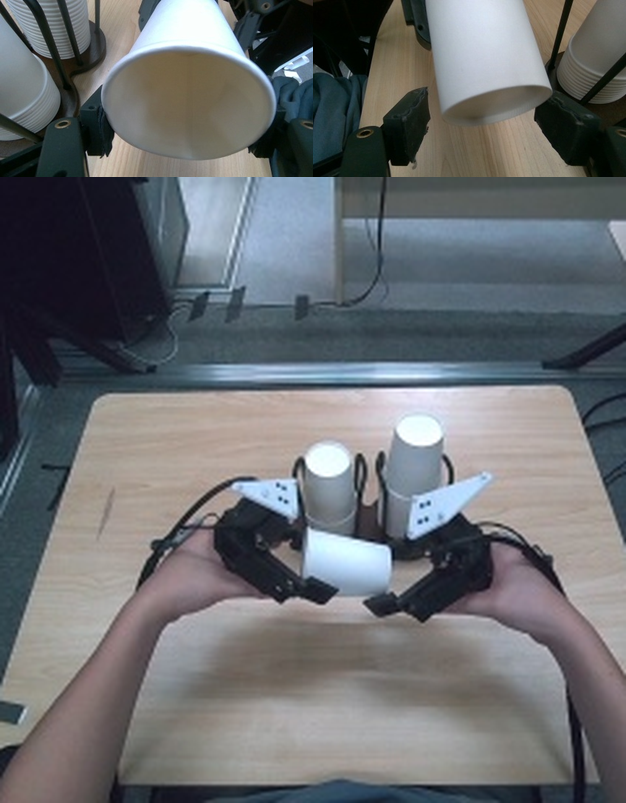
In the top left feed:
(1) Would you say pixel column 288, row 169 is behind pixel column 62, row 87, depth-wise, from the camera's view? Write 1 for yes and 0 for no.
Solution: 0
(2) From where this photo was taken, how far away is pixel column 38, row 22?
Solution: 11.4 centimetres.
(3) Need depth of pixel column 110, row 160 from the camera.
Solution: 18.0 centimetres from the camera.
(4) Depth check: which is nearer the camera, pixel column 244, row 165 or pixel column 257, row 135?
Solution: Pixel column 257, row 135, I think.
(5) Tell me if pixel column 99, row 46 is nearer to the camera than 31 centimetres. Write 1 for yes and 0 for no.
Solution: 1
